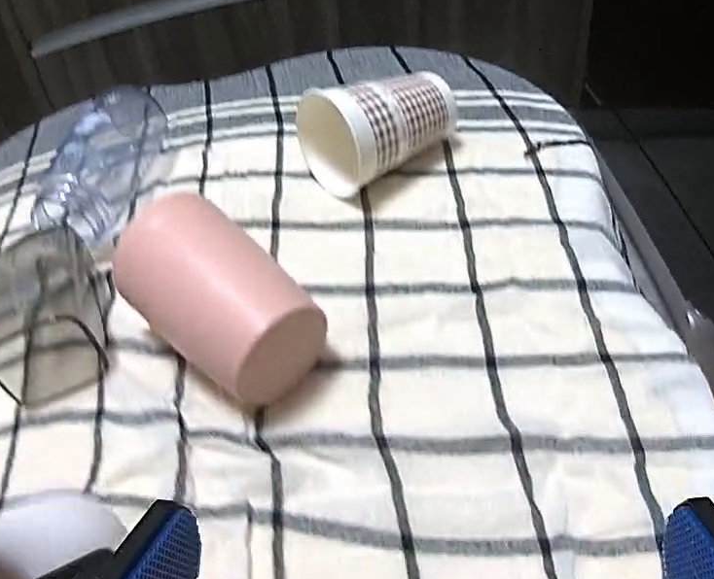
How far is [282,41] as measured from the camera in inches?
38.60

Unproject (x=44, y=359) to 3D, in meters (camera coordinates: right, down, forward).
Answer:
(-0.197, 0.040, 0.337)

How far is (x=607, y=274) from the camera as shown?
32.8 cm

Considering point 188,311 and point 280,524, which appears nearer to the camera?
point 280,524

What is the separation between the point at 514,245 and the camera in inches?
13.83

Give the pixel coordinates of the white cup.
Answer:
(43,536)

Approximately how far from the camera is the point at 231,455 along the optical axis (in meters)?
0.277

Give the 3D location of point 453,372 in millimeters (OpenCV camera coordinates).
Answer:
(48, 42, 296)

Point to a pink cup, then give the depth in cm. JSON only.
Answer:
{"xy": [219, 291], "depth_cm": 27.4}

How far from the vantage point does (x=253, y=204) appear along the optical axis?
40.7cm

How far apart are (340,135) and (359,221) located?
59mm

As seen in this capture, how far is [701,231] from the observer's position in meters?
0.710

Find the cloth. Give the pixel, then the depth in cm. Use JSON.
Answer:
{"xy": [471, 448], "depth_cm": 26.6}

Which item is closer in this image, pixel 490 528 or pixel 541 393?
pixel 490 528

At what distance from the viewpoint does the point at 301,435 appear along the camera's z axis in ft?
0.924

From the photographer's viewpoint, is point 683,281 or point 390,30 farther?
point 390,30

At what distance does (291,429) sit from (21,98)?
40.20 inches

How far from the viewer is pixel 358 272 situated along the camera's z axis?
1.154ft

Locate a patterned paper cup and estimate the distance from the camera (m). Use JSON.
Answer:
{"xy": [374, 126], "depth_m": 0.359}

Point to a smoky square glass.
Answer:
(43, 322)

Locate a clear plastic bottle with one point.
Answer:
[100, 166]

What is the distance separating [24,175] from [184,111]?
0.532 ft

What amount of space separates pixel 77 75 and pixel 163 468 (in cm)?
94.2
